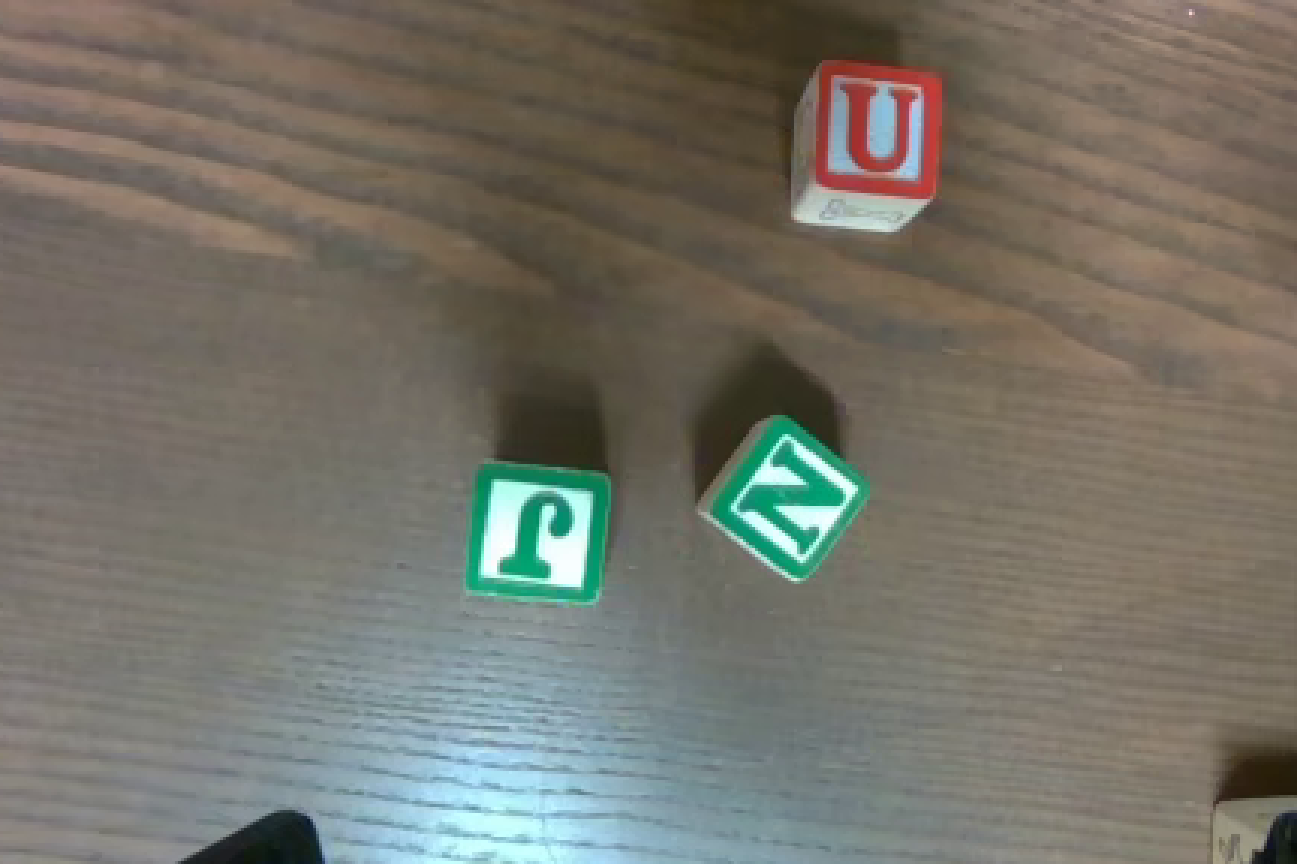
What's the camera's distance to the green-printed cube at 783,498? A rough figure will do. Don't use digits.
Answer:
Nine inches.
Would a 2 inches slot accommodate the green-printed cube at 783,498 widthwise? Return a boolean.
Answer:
True
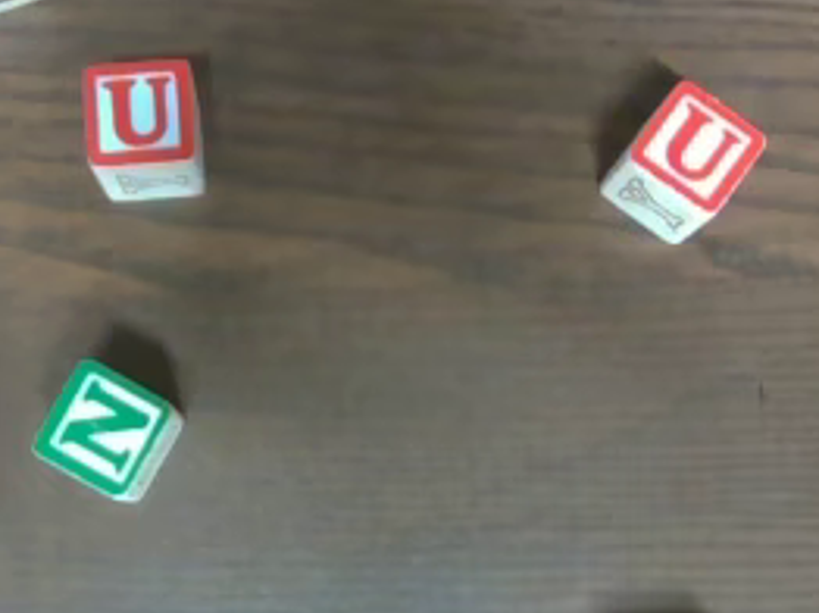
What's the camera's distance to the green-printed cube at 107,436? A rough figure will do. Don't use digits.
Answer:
Eleven inches.
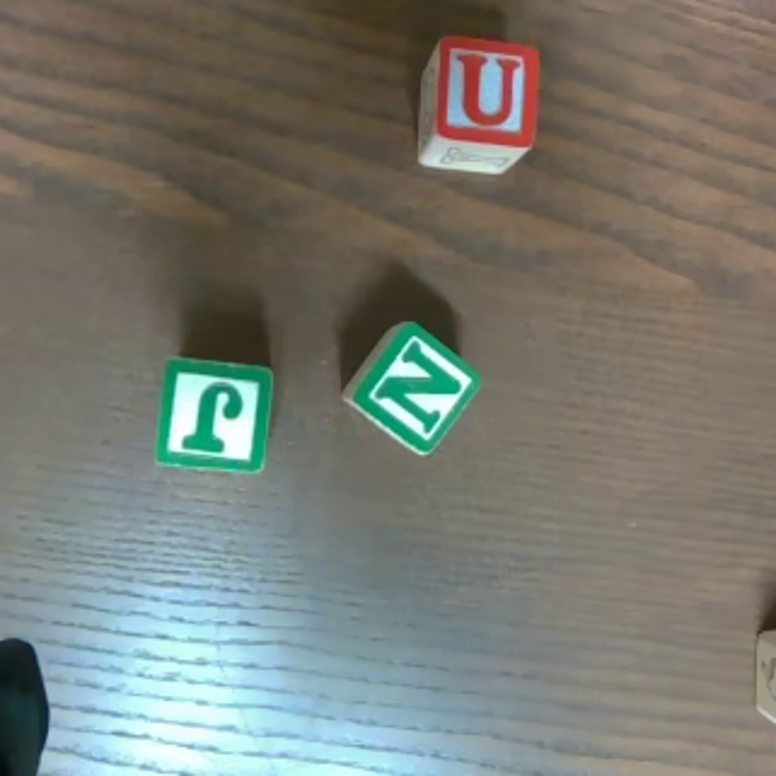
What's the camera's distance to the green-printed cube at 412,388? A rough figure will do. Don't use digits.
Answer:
Nine inches.
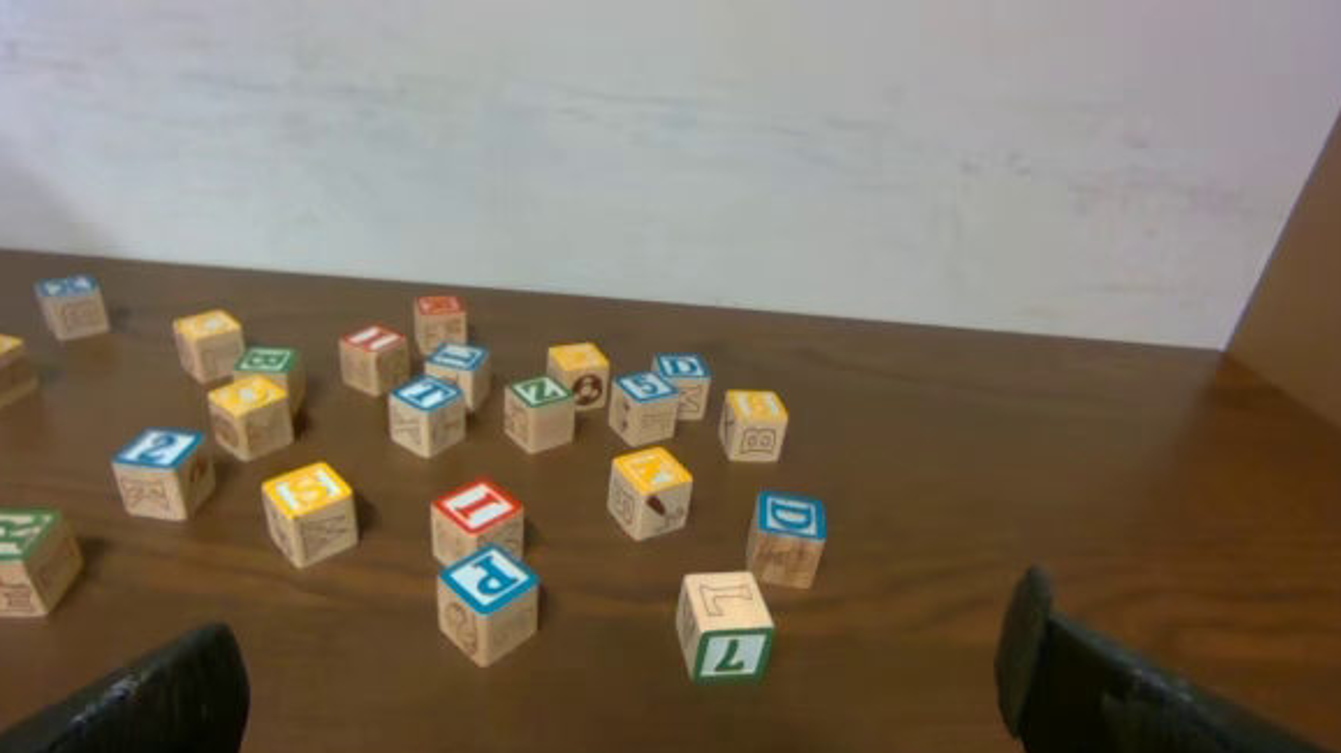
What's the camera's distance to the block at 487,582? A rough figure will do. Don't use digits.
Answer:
Twelve inches.
